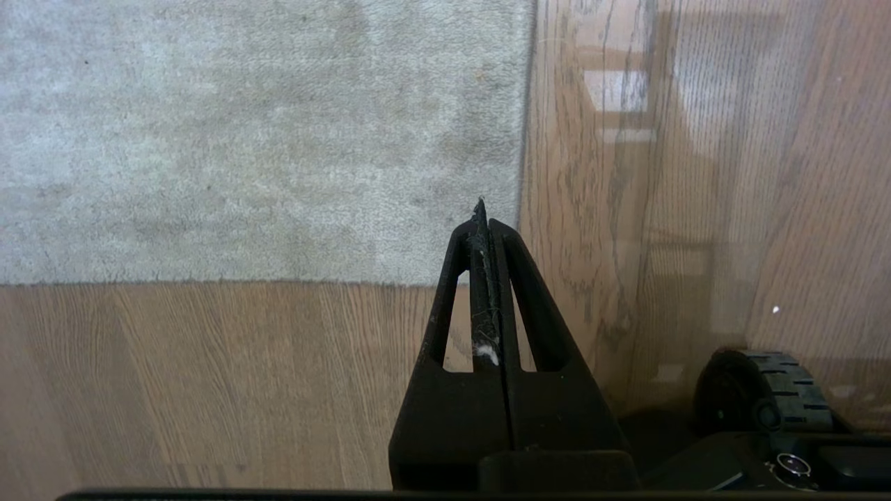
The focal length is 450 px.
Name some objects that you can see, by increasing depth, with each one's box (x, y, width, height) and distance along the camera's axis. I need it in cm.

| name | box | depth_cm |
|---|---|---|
| light grey rug | [0, 0, 534, 284] | 47.1 |
| black rubber wheel | [694, 350, 139, 83] | 48.9 |

